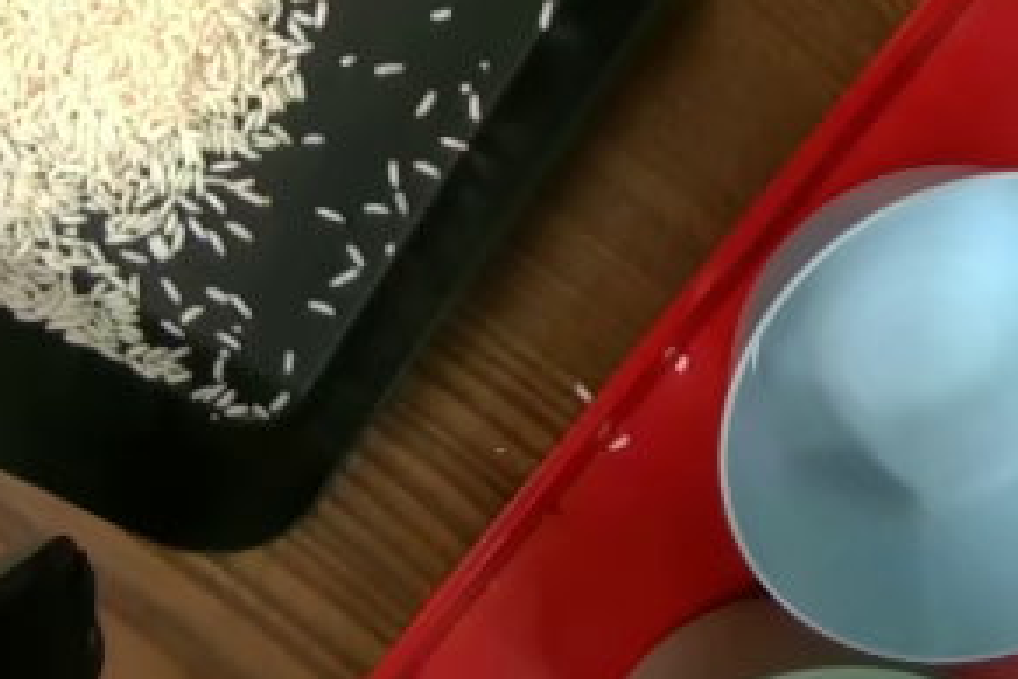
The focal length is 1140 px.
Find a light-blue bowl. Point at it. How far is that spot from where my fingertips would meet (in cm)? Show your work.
Where the fingertips would meet: at (645, 599), depth ≈ 9.5 cm
Light-blue bowl: at (984, 407), depth ≈ 29.7 cm
Ahead = object depth − fingertip depth = 29.7 − 9.5 = 20.2 cm
Right of the fingertips ≈ 8.7 cm
Down from the fingertips ≈ 2.1 cm
Distance = √(ahead² + right² + down²) = √(20.2² + 8.7² + 2.1²) = 22.1 cm
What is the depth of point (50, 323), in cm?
26.1
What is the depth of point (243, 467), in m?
0.27
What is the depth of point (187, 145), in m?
0.25
